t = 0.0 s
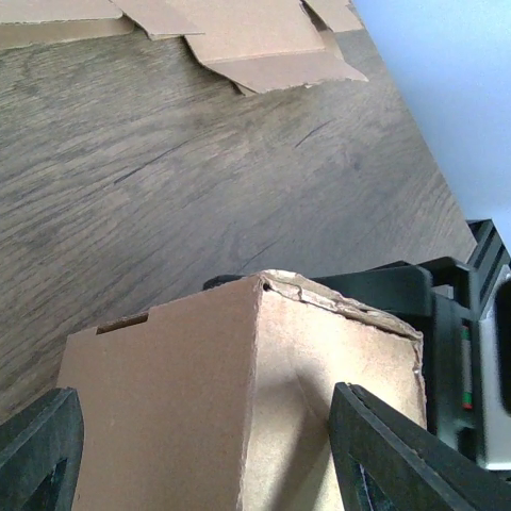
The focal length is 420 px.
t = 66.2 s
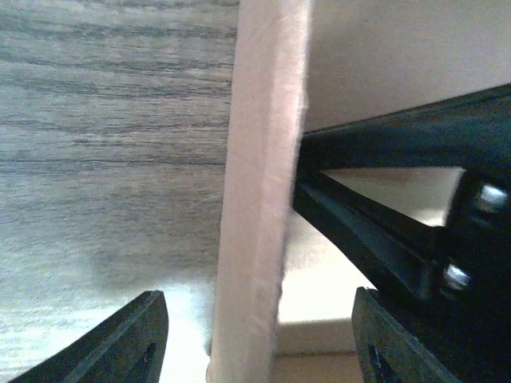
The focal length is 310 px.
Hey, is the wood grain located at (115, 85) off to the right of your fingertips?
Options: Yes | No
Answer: No
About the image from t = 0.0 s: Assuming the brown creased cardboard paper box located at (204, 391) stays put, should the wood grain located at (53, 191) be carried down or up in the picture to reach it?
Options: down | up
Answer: down
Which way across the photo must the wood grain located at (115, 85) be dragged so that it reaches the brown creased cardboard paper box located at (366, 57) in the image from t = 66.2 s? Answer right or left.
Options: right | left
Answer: right
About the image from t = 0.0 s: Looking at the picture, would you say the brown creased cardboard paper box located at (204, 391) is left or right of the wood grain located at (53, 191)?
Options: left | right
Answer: right
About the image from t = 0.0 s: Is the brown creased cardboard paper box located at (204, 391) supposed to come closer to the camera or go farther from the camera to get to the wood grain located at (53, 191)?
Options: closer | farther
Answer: farther
